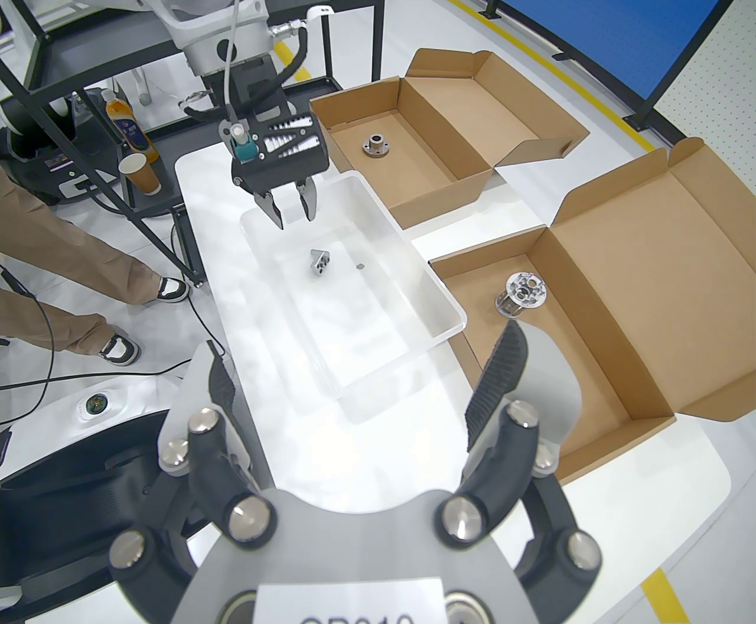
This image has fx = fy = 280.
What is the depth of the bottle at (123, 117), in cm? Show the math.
Actual size ≈ 22.7 cm
Opposite edges: (103, 89), (155, 160)
Size in pixels = √((155 - 103)² + (160 - 89)²) = 88 px
Depth = focal length · actual size / size in pixels = 280 · 22.7 / 88 = 72.2 cm
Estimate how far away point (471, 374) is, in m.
0.396
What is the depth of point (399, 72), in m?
1.696
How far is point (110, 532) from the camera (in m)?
0.546
